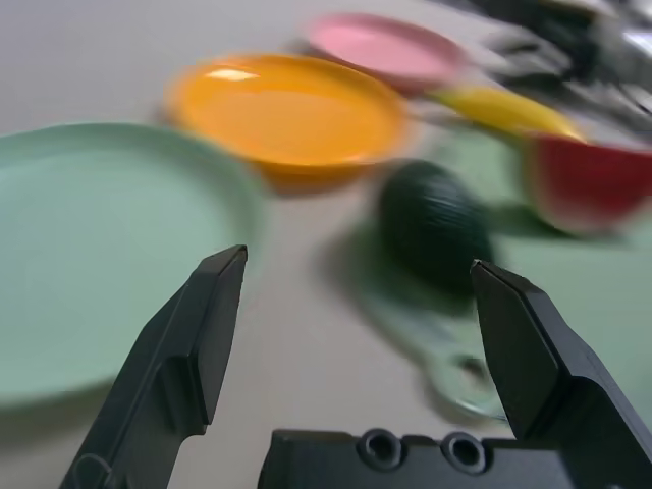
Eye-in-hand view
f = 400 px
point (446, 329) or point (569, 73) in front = point (446, 329)
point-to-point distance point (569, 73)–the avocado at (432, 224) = 408 mm
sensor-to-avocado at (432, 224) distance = 207 mm
